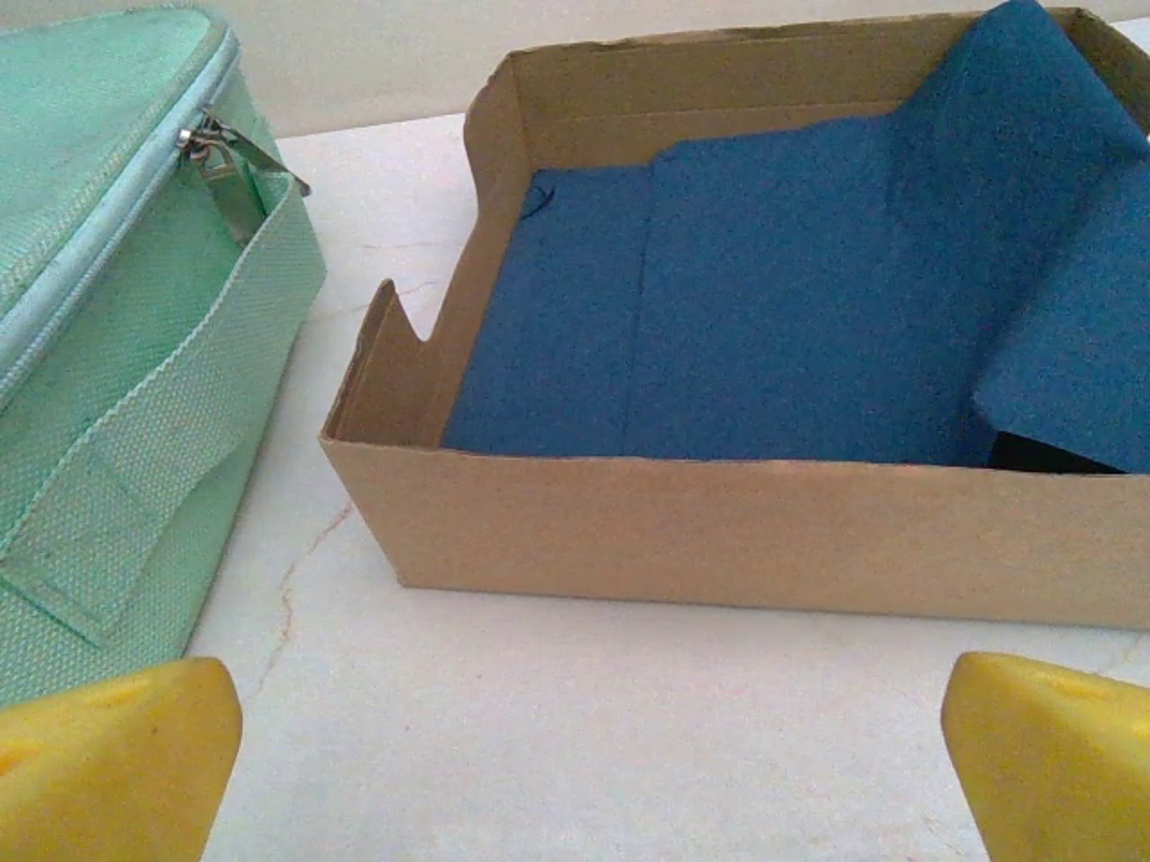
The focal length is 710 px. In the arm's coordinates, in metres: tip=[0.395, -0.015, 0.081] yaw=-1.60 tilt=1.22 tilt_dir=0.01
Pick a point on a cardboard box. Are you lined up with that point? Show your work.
Cardboard box: at (764, 534)
Going straight down, the gripper lands at: (620, 832)
Offset right in the picture ≈ 0.033 m
Offset up in the picture ≈ 0.044 m
Picture right, in the arm's axes = (cos(yaw), sin(yaw)) = (cos(-1.60), sin(-1.60)) = (-0.029, -1.000)
Picture up, in the arm's axes = (-sin(yaw), cos(yaw)) = (1.000, -0.029)
Move = offset right × picture right + offset up × picture up = 0.033 × (-0.029, -1.000) + 0.044 × (1.000, -0.029) = (0.043, -0.034) m
New position = tip + move = (0.395, -0.015) + (0.043, -0.034) = (0.438, -0.049) m
Length of the move = √(0.043² + (-0.034)²) = 0.055 m
Lined up (within 0.02 m)? 0.055 ≥ 0.02, so no
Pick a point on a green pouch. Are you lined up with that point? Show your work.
Green pouch: at (162, 264)
Going straight down, the gripper lands at: (620, 832)
Offset right in the picture ≈ -0.105 m
Offset up in the picture ≈ 0.112 m
Picture right, in the arm's axes = (cos(yaw), sin(yaw)) = (cos(-1.60), sin(-1.60)) = (-0.029, -1.000)
Picture up, in the arm's axes = (-sin(yaw), cos(yaw)) = (1.000, -0.029)
Move = offset right × picture right + offset up × picture up = -0.105 × (-0.029, -1.000) + 0.112 × (1.000, -0.029) = (0.115, 0.102) m
New position = tip + move = (0.395, -0.015) + (0.115, 0.102) = (0.510, 0.087) m
Length of the move = √(0.115² + 0.102²) = 0.154 m
Lined up (within 0.02 m)? 0.154 ≥ 0.02, so no
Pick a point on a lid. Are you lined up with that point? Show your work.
Lid: at (90, 85)
Going straight down, the gripper lands at: (620, 832)
Offset right in the picture ≈ -0.147 m
Offset up in the picture ≈ 0.184 m
Picture right, in the arm's axes = (cos(yaw), sin(yaw)) = (cos(-1.60), sin(-1.60)) = (-0.029, -1.000)
Picture up, in the arm's axes = (-sin(yaw), cos(yaw)) = (1.000, -0.029)
Move = offset right × picture right + offset up × picture up = -0.147 × (-0.029, -1.000) + 0.184 × (1.000, -0.029) = (0.188, 0.142) m
New position = tip + move = (0.395, -0.015) + (0.188, 0.142) = (0.583, 0.127) m
Length of the move = √(0.188² + 0.142²) = 0.236 m
Lined up (within 0.02 m)? 0.236 ≥ 0.02, so no
